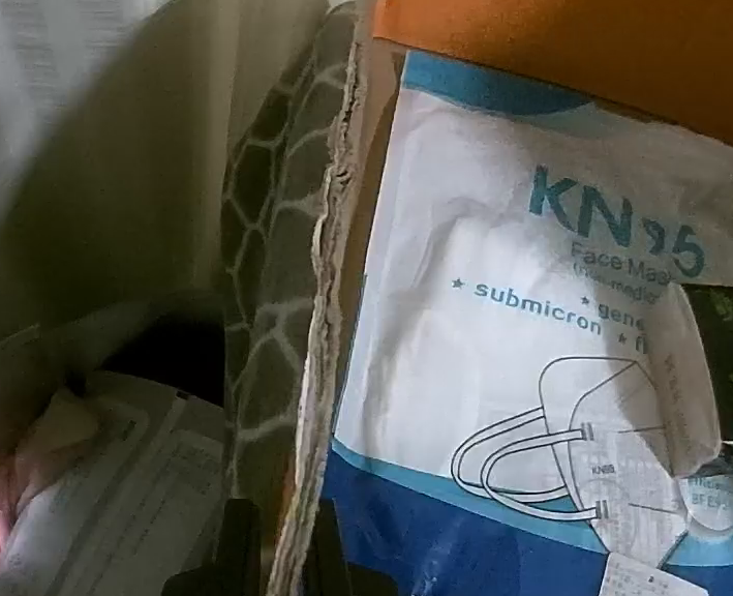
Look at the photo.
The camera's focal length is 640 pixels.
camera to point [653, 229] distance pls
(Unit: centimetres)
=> 20.7
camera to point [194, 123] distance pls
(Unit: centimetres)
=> 30.5
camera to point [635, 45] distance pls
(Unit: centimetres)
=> 21.4
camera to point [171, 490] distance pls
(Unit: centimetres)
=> 41.2
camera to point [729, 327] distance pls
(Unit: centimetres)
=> 16.2
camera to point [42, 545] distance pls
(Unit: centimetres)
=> 37.4
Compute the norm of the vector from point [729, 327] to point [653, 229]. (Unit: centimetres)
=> 5.5
